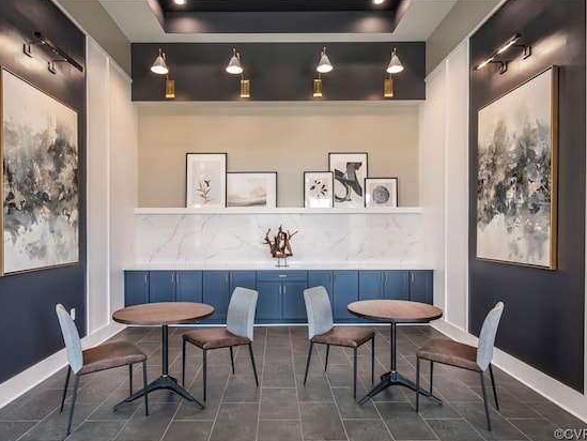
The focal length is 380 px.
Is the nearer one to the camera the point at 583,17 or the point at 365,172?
the point at 583,17

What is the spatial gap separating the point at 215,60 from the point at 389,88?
2573 mm

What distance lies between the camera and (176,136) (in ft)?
19.6

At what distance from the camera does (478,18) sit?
166 inches

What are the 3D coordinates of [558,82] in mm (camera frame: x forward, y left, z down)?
(3082, -2102, -1092)

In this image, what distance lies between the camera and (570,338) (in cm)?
296

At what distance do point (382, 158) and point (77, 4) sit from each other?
14.8 ft

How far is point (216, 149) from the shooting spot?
600 centimetres

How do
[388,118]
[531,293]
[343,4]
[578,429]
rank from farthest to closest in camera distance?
1. [388,118]
2. [343,4]
3. [531,293]
4. [578,429]

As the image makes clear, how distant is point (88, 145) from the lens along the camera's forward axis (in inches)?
168

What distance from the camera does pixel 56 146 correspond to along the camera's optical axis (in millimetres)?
3600

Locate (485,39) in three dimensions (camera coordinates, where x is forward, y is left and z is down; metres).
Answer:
(4.12, -2.05, -1.94)

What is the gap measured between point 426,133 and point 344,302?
111 inches

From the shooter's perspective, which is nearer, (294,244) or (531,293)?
(531,293)

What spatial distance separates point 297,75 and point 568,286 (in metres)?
4.25

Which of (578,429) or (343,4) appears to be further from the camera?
(343,4)

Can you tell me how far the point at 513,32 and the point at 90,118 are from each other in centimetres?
455

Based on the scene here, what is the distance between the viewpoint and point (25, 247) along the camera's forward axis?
10.4 feet

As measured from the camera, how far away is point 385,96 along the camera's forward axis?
556 centimetres

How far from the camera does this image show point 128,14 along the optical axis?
15.5 ft

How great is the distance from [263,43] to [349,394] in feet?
15.7

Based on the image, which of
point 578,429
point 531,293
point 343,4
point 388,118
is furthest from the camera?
point 388,118

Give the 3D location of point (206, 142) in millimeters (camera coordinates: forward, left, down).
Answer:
(5999, 1393, -1243)
